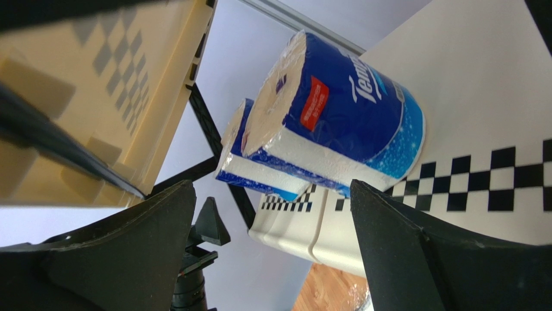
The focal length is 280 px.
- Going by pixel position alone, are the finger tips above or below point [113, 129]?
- The finger tips appear below point [113, 129] in the frame.
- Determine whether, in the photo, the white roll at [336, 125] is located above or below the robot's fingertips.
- The white roll at [336, 125] appears above the robot's fingertips in the photo.
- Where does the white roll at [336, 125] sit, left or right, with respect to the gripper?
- Hmm, right.
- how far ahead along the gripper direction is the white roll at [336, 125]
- Roughly 4.6 centimetres.
